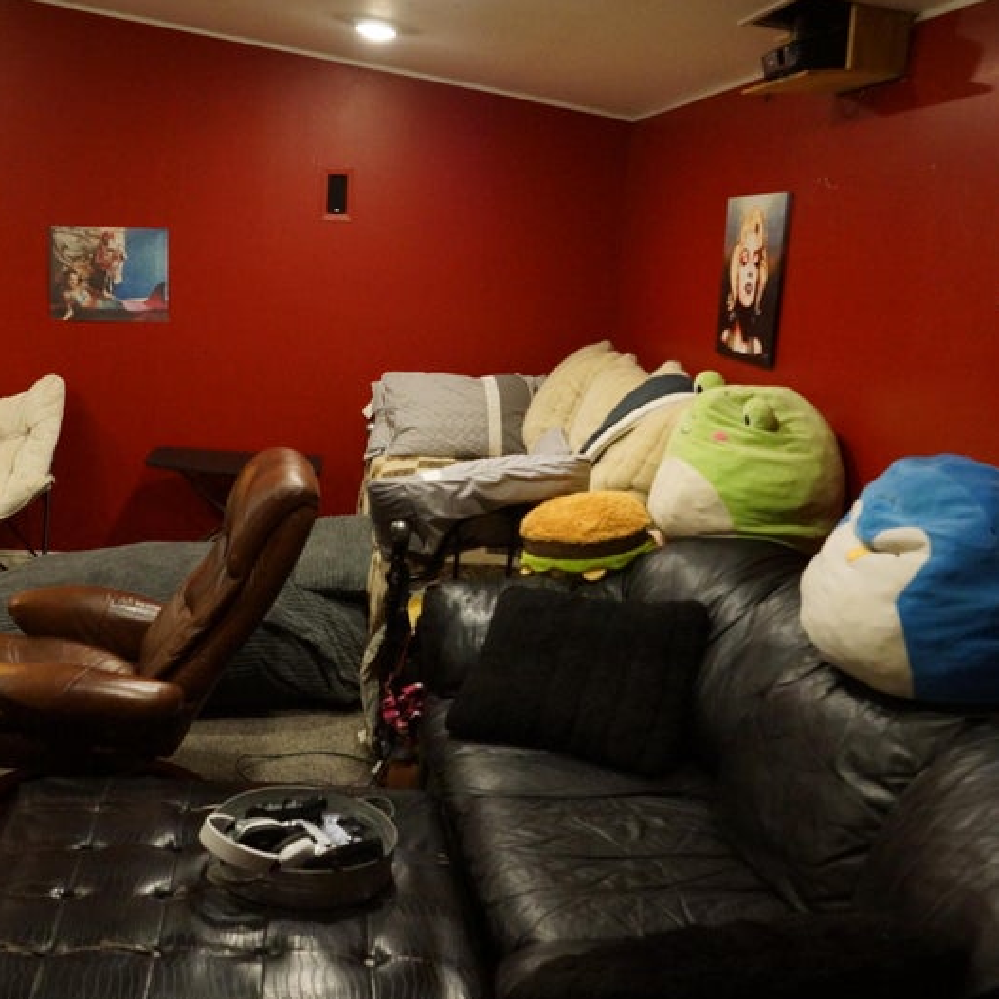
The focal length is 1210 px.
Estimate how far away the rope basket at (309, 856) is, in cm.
210.0
